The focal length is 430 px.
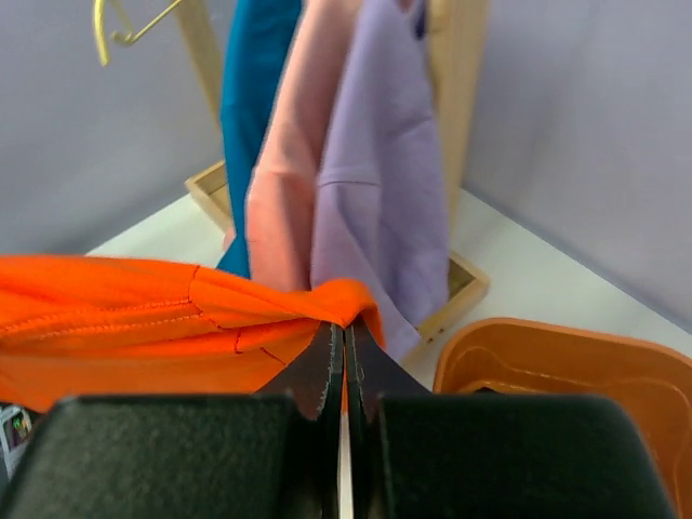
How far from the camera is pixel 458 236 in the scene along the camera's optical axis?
0.754 metres

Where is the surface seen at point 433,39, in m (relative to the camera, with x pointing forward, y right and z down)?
(0.291, 0.057, -0.156)

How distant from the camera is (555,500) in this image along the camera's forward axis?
29 millimetres

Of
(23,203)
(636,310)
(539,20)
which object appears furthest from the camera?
(23,203)

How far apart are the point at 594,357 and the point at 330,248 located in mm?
364

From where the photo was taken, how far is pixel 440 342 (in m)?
0.634

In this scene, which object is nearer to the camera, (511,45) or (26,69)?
(511,45)

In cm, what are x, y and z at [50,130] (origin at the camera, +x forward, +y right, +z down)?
(71.3, -51.1, -22.8)

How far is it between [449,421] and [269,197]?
260 mm

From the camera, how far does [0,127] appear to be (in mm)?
669

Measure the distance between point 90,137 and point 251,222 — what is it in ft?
2.134

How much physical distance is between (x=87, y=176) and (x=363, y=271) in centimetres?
73.7

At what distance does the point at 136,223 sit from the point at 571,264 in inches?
34.12

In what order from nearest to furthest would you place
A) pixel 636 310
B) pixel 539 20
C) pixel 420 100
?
1. pixel 420 100
2. pixel 539 20
3. pixel 636 310

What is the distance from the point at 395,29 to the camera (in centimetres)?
26.7

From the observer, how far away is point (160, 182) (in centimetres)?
90.1

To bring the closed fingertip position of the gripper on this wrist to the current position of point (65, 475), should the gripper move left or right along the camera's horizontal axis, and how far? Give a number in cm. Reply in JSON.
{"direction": "left", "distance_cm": 1.9}

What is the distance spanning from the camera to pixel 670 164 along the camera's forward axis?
509 mm

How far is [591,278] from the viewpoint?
2.207 feet

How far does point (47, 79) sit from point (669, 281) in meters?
1.000

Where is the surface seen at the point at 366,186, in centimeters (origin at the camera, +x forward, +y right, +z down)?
(27.3, 1.0, -5.0)

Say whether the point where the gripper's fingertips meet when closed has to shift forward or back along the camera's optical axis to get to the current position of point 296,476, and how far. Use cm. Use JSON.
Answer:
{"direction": "back", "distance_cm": 10.3}

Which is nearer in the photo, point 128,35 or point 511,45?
point 511,45

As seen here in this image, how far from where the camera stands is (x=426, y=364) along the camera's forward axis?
620 mm

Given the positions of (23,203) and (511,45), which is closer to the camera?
(511,45)

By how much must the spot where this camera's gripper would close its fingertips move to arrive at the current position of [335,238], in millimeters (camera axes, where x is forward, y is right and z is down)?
(119, -7, -36)

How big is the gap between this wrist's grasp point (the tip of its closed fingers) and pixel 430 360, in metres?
0.503
